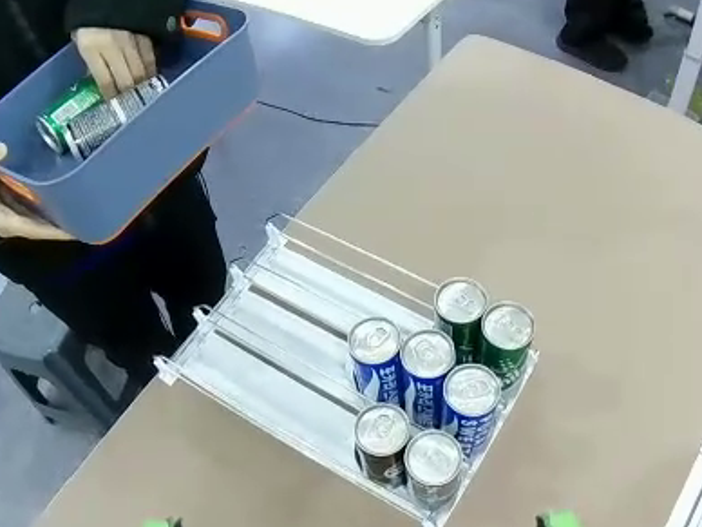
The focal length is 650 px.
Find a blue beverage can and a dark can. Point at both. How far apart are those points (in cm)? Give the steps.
Blue beverage can: pixel (373, 339), depth ~ 61.5 cm
Dark can: pixel (382, 424), depth ~ 58.9 cm
Gap in the image plane ~ 7.7 cm
Depth gap = 61.5 - 58.9 = 2.6 cm
Distance = sqrt(gap in the image plane**2 + depth gap**2) = sqrt(7.7**2 + 2.6**2) = 8.1 cm
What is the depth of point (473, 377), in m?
0.583
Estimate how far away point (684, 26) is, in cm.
240.8
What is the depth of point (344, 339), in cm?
77.1
